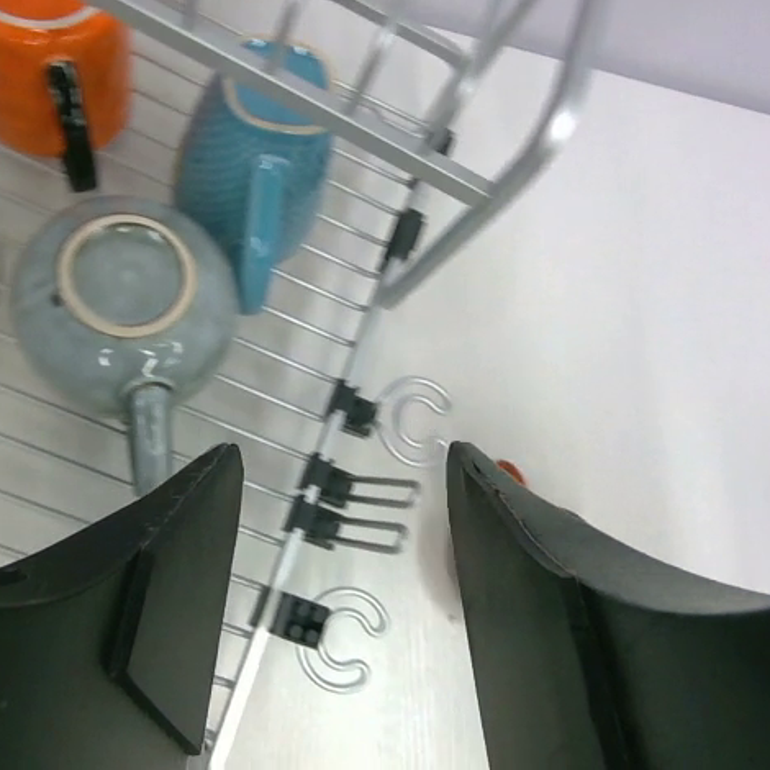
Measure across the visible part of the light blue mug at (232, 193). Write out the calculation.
Physical size ~ 7.2 cm
Edge pixels: (177, 168), (308, 229)
Size in the image = sqrt((308 - 177)**2 + (229 - 168)**2) = 145 px
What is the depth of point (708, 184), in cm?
54.5
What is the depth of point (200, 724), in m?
0.110
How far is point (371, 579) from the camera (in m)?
0.386
